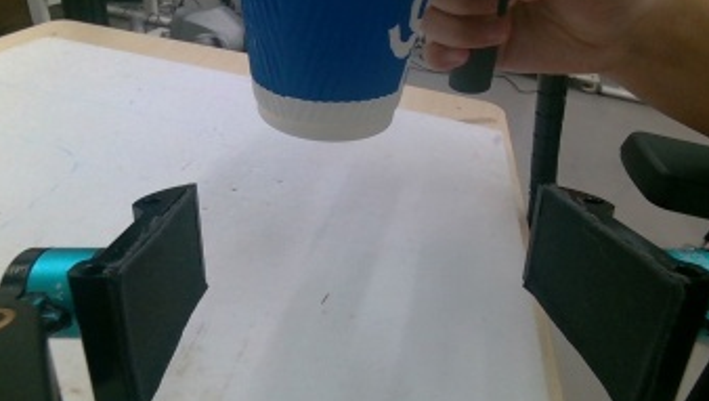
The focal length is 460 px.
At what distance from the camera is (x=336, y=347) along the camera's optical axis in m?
0.22

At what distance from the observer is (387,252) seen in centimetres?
28.0

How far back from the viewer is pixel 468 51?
23.7 centimetres

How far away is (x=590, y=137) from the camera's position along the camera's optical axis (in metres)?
2.22

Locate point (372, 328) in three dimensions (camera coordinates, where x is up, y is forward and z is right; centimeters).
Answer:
(-6.5, 23.1, 0.9)

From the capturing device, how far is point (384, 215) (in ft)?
1.02

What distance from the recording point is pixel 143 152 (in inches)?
12.92

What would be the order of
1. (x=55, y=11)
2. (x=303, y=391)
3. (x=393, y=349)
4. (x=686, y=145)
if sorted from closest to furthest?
(x=303, y=391) < (x=393, y=349) < (x=686, y=145) < (x=55, y=11)

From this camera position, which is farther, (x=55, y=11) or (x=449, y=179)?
(x=55, y=11)

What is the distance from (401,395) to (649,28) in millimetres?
231

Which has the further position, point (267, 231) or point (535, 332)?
point (267, 231)

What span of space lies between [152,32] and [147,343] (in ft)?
8.37

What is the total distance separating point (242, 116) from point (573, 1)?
0.27m

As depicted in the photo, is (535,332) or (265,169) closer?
(535,332)

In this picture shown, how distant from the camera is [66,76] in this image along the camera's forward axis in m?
0.41

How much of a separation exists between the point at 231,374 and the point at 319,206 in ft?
0.45

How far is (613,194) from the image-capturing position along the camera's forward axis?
180.4 cm

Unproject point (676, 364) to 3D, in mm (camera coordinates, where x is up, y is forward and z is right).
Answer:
(-24, 69, 47)

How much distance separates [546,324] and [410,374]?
0.09 m

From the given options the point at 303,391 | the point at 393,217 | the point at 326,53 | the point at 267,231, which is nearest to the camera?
the point at 326,53

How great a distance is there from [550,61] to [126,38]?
507mm

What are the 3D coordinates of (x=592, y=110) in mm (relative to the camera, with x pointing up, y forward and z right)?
(481, 2517, 1268)

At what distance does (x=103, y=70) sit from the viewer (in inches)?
17.16
